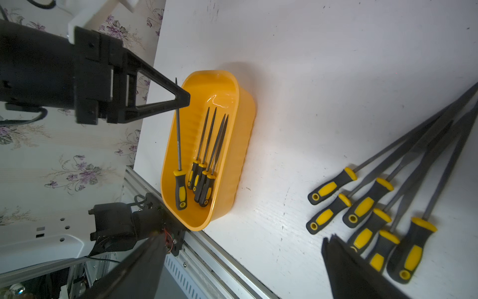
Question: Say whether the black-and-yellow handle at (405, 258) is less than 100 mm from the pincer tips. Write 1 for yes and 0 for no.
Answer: 0

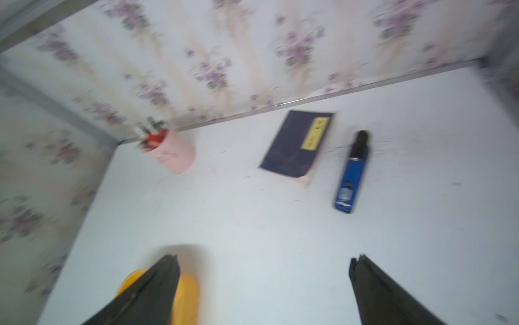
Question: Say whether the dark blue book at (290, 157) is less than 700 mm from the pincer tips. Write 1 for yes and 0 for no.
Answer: 1

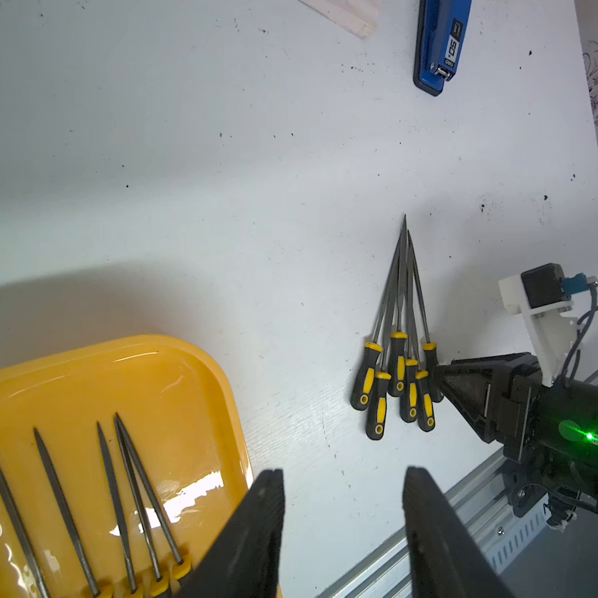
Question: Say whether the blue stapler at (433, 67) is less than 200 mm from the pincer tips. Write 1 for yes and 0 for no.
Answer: 0

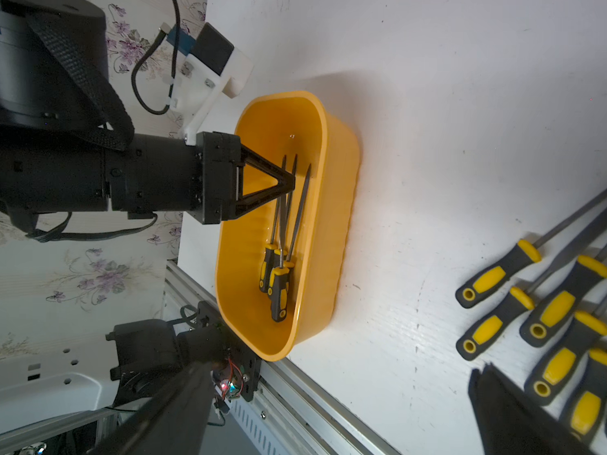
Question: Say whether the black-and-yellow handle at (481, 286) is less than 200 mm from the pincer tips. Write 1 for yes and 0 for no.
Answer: 1

